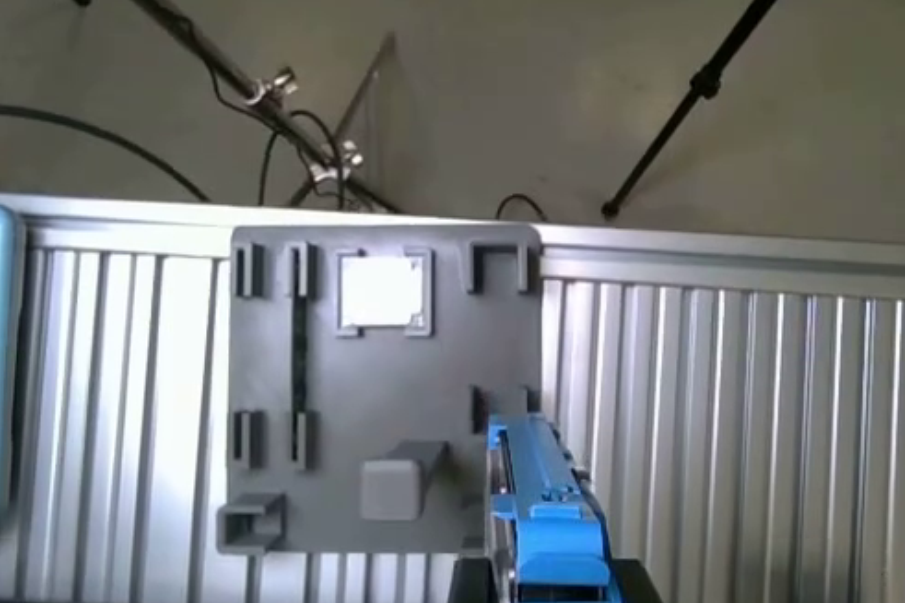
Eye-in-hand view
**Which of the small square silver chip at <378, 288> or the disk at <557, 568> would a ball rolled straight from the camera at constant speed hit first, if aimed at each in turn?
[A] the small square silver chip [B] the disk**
B

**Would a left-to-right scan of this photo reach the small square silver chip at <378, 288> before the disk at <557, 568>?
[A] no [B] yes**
B

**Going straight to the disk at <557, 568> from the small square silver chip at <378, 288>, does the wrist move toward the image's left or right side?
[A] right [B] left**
A

